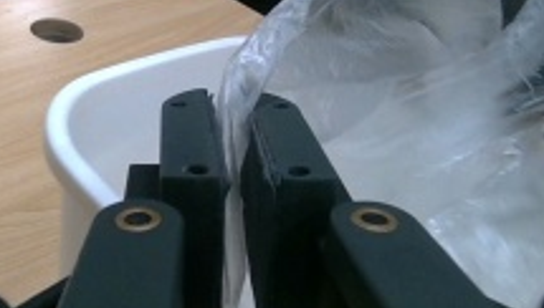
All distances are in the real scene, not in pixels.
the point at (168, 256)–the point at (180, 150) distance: 2.7 cm
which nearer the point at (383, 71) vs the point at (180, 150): The point at (180, 150)
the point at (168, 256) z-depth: 6.6 cm
